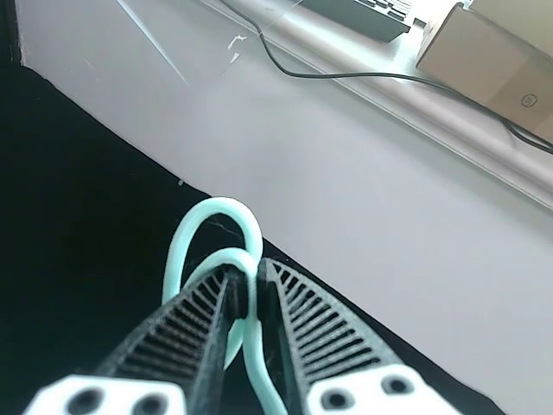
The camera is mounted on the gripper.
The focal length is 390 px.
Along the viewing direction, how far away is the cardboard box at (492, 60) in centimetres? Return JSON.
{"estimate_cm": 28.3}

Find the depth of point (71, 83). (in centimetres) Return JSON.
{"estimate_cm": 57.4}

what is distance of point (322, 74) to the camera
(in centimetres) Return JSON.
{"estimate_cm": 34.6}

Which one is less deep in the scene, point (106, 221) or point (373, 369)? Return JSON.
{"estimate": "point (373, 369)"}

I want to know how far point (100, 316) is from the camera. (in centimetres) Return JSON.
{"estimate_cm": 40.2}

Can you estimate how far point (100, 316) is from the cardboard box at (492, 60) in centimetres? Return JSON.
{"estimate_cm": 41.7}

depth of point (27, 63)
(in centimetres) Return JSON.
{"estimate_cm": 60.7}

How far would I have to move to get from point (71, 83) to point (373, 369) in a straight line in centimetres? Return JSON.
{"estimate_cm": 62.1}

